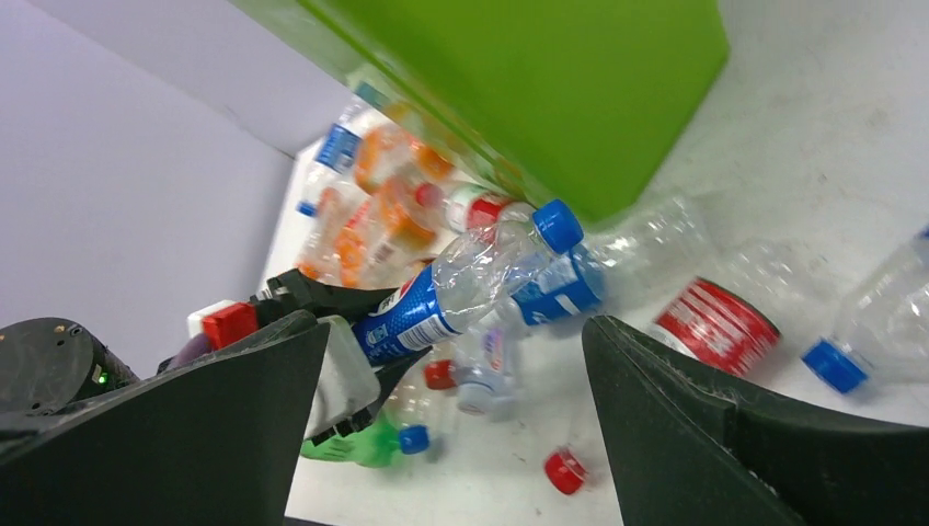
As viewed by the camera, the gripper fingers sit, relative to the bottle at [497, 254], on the left.
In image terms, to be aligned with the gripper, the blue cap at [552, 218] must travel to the left.
